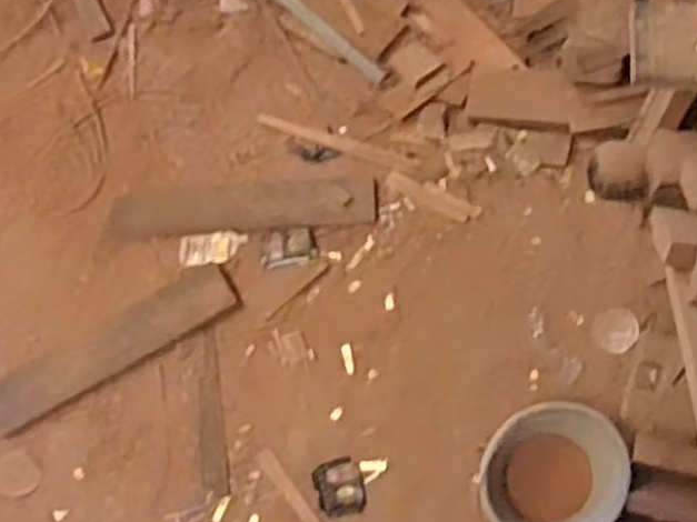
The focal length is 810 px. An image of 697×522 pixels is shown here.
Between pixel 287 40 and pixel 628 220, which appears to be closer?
pixel 628 220

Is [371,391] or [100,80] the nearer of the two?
[371,391]

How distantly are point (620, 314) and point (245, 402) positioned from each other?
0.773 m

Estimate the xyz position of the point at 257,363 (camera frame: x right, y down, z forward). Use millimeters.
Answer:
(-176, 213, 1677)

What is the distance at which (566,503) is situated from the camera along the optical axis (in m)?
1.393

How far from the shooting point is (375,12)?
6.297 ft

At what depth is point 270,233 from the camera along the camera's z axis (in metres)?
1.775

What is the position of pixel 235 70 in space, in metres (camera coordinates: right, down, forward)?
(-0.244, -0.428, 1.939)

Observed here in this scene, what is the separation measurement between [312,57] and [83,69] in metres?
0.520

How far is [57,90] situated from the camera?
1975mm

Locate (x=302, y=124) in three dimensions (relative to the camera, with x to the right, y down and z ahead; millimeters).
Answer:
(-90, -298, 1863)

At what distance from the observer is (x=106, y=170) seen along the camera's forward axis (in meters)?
1.892

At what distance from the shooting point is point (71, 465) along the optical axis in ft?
5.487

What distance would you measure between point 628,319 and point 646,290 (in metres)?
0.068

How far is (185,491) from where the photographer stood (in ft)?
5.272

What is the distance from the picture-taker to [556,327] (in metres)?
1.593

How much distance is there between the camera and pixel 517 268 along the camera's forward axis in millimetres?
1664

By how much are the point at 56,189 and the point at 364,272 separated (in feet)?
2.328

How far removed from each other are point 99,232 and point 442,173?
75.0 centimetres

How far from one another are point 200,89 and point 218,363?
64.3 centimetres
